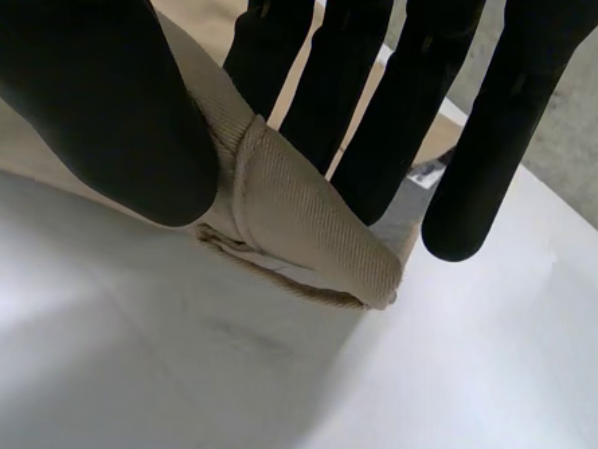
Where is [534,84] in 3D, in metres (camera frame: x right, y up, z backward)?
(0.051, 0.031, -0.117)

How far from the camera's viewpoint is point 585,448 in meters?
0.265

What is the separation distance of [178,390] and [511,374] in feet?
0.621

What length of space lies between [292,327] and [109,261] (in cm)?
7.3

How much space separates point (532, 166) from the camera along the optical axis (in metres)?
0.612

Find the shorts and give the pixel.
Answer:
(300, 213)

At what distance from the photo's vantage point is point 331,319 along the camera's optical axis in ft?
0.736

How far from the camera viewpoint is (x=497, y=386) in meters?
0.262

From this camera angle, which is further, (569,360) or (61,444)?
(569,360)

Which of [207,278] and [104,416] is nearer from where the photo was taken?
[104,416]

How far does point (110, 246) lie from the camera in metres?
0.184

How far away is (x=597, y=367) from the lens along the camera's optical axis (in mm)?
335

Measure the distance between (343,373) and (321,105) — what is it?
4.52 inches

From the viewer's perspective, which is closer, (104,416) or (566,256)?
(104,416)

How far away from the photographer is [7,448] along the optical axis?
0.128 meters

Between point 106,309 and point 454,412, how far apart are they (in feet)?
0.505

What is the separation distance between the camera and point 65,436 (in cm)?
13.7

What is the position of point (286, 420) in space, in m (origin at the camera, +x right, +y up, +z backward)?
(-0.004, -0.066, -0.177)
